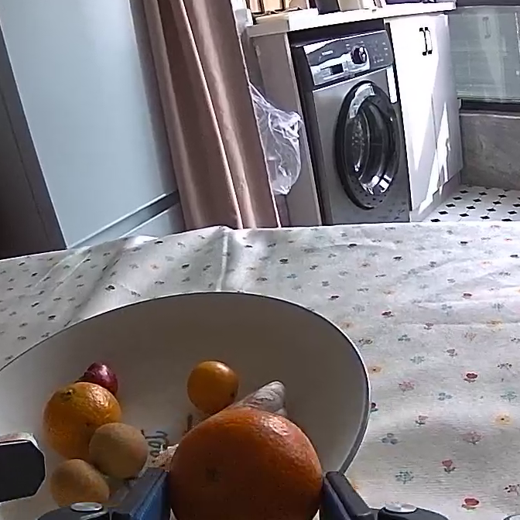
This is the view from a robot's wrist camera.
Operator: If paper is unrolled rightward across the image from beyond both, which of the small dark red fruit at (x=100, y=372) or the orange at (x=246, y=470) vanishes under it first?
Robot: the small dark red fruit
Operator: If a person described the orange at (x=246, y=470) as being to the left of the small dark red fruit at (x=100, y=372) here, did they get it right?
Robot: no
Operator: Reading the photo as a north-up map, which of the orange at (x=246, y=470) or the small dark red fruit at (x=100, y=372) would you reach first when walking in from its northern edge?
Robot: the small dark red fruit
